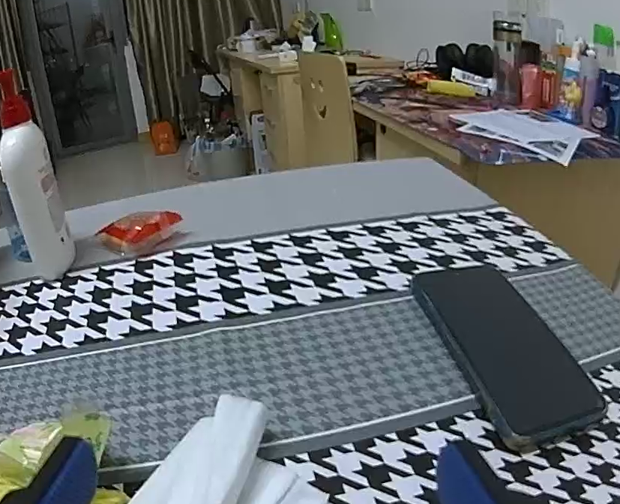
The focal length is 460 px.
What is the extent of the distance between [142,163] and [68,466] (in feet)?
11.003

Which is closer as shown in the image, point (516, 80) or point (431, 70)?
point (516, 80)

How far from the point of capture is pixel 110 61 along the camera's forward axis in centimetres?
338.5

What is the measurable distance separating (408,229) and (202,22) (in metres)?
3.571

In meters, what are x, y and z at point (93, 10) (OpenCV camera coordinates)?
(-1.714, -2.090, 3.146)

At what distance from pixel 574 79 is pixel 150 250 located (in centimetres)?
100.8

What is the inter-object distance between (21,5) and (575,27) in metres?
3.837

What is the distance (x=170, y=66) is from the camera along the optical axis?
339.1 centimetres

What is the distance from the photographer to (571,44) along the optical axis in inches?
38.05

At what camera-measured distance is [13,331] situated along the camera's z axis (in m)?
0.313

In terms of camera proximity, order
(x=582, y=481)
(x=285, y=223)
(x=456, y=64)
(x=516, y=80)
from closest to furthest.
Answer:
(x=582, y=481) < (x=285, y=223) < (x=516, y=80) < (x=456, y=64)

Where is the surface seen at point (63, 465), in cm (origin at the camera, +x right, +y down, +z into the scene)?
(-5.6, 4.7, 8.5)

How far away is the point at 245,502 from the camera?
0.189 m

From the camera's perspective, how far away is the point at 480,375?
24.7 centimetres

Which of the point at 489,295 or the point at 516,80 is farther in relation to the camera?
the point at 516,80

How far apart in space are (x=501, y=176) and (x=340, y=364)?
537mm

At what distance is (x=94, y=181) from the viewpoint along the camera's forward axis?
2936 millimetres

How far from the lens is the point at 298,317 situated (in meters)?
0.320

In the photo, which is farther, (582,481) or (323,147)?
(323,147)

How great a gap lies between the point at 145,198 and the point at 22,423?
35.0cm

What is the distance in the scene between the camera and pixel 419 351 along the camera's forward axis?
0.938ft

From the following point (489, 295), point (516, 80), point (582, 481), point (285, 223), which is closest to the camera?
point (582, 481)

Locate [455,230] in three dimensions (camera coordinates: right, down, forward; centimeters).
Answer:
(14.2, -2.3, 43.4)
